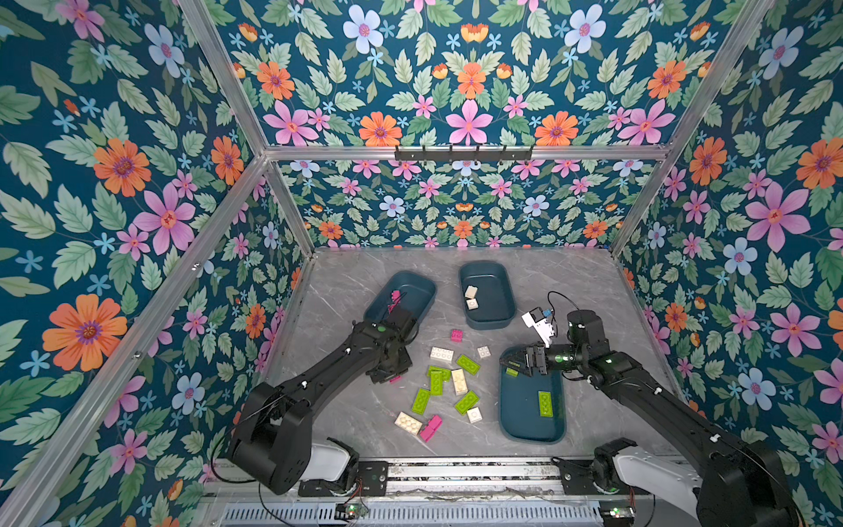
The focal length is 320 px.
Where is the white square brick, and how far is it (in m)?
(471, 290), 1.080 m
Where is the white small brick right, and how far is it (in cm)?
(484, 352), 94.8 cm
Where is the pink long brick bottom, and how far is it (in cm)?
(427, 432), 79.7 cm
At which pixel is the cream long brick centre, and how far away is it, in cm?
(459, 380), 89.7 cm
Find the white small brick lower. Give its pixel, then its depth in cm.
(474, 415), 84.0 cm
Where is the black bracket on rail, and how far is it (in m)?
(423, 155), 0.934 m
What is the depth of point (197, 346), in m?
0.74
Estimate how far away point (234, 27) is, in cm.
72.4
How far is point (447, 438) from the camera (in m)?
0.81
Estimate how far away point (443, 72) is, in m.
0.79
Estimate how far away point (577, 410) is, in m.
0.85
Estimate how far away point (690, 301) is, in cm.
90.0
